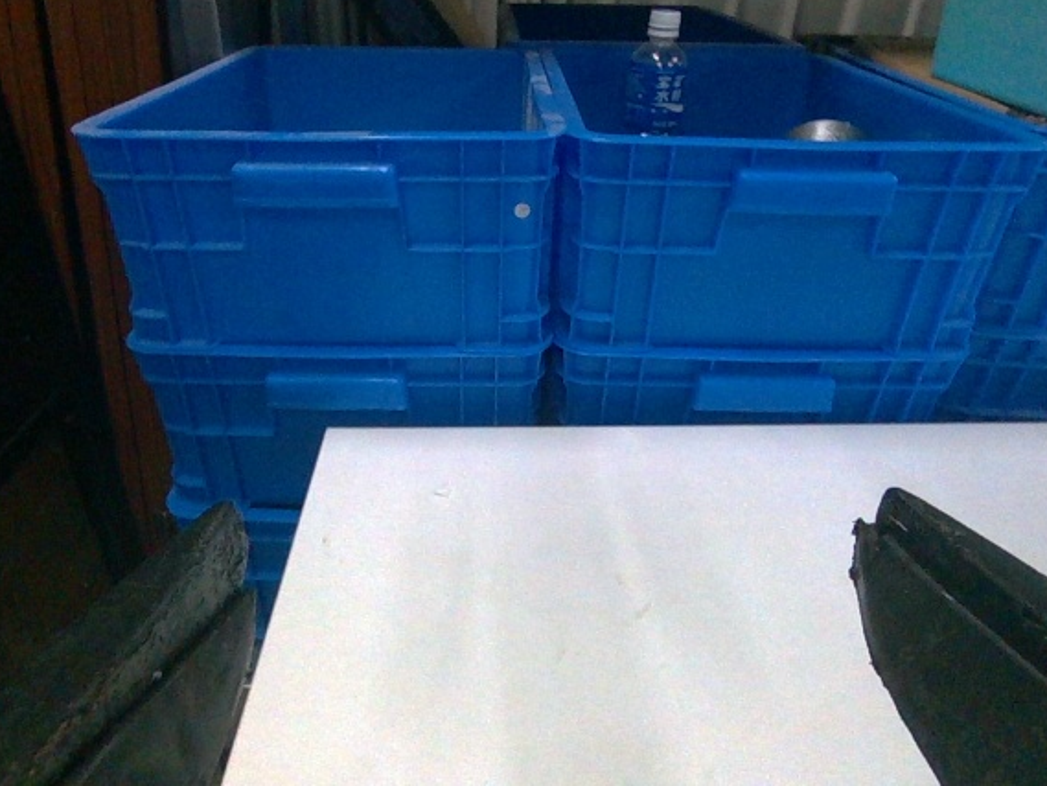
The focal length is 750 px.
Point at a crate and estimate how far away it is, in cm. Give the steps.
Position in the image: (308, 196)
Edge pixels: (105, 194), (548, 199)
Apparent span = sqrt((548 - 105)**2 + (199 - 194)**2) = 443 px
Actual span ~ 28.7 cm
Distance from the camera = focal length * actual span / apparent span = 750 * 28.7 / 443 = 48.6 cm
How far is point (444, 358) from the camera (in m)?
0.54
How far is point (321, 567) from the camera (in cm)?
43.4
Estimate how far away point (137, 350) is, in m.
0.53
